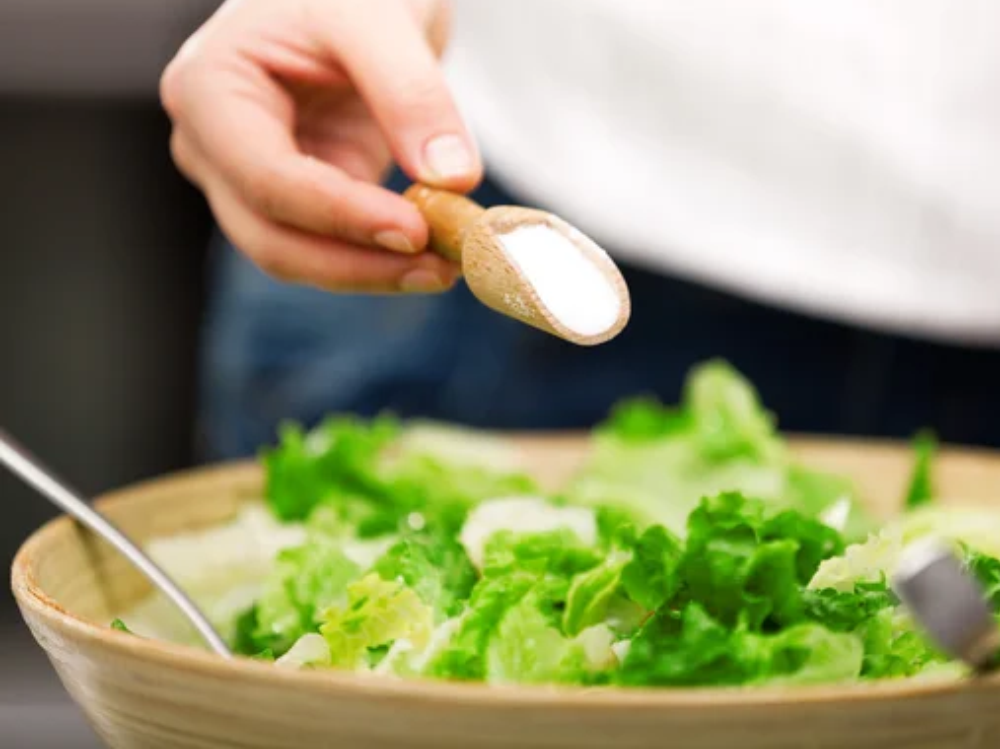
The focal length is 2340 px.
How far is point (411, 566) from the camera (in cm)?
63.1
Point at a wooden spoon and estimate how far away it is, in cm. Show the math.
Pixel: (519, 278)
Endpoints: (405, 194), (624, 326)
Apparent size = sqrt((624 - 405)^2 + (326 - 194)^2) = 256 px
Actual size ≈ 6.5 cm
Distance from the camera = focal length * actual size / apparent size = 2340 * 6.5 / 256 = 59.4 cm
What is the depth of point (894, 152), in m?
0.840
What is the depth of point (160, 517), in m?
0.755
